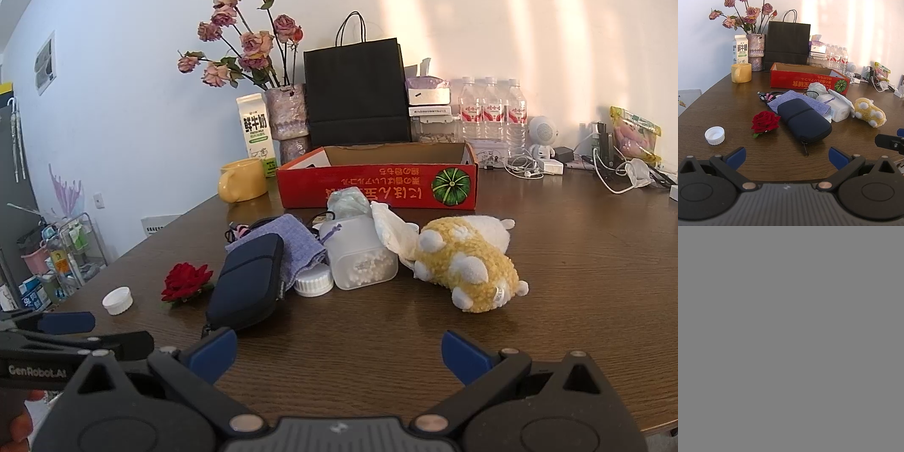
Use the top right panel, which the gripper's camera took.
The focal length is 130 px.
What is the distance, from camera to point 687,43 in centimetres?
67.1

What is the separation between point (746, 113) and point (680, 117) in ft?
0.670

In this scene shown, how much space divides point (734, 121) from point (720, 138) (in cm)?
7.9

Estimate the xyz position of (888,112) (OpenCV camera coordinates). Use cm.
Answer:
(40.4, -0.4, 42.9)

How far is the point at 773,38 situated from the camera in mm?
678

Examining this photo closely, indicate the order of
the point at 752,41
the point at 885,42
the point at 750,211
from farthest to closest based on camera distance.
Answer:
the point at 885,42
the point at 752,41
the point at 750,211

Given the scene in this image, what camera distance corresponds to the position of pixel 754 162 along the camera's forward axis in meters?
0.193

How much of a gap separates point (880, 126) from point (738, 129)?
390 mm

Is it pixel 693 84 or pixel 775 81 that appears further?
pixel 693 84

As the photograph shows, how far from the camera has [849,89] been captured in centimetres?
61.8

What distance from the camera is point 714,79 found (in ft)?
2.804

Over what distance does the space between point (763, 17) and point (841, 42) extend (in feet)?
1.878

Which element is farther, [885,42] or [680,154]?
[885,42]

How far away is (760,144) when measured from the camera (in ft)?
0.757

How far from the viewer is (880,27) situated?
72.5 centimetres

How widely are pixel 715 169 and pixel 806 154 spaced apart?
170 mm

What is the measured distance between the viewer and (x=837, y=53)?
2.703ft

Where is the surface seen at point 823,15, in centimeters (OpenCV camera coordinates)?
(23.5, -68.4, 70.0)

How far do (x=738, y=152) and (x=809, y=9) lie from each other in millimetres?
959

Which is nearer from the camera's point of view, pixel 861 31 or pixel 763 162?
pixel 763 162

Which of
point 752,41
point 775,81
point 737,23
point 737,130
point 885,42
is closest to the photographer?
point 737,130

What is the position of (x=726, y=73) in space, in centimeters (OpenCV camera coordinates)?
(-47.7, -29.3, 85.0)

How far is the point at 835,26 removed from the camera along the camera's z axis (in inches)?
29.21
